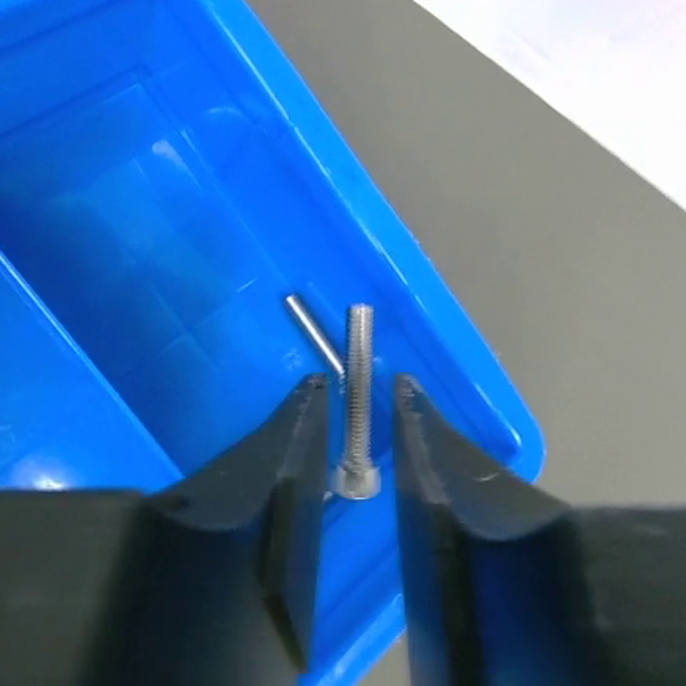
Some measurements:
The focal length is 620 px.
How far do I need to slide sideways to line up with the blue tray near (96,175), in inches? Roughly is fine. Left by 4 in
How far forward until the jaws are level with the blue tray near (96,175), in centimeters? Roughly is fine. 10 cm
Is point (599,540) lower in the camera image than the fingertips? Yes
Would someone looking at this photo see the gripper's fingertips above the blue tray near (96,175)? No
